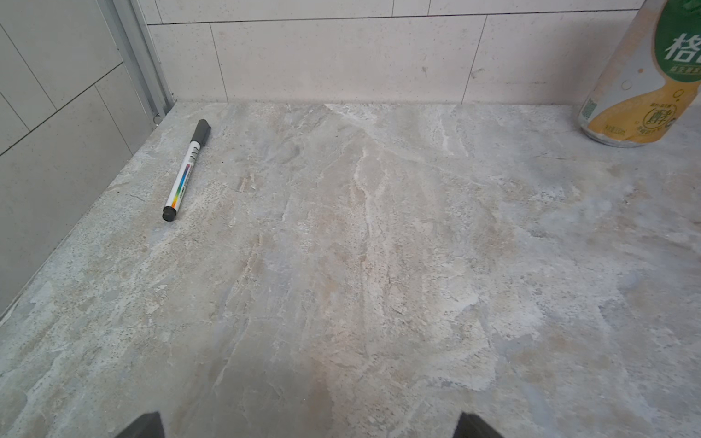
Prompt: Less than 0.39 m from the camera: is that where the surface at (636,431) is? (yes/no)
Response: Yes

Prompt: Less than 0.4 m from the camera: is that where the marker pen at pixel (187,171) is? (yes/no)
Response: Yes

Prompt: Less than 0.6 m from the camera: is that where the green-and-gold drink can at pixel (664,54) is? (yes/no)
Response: Yes

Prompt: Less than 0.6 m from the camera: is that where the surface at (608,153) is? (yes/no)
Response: Yes

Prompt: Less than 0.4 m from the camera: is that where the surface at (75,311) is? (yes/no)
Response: Yes

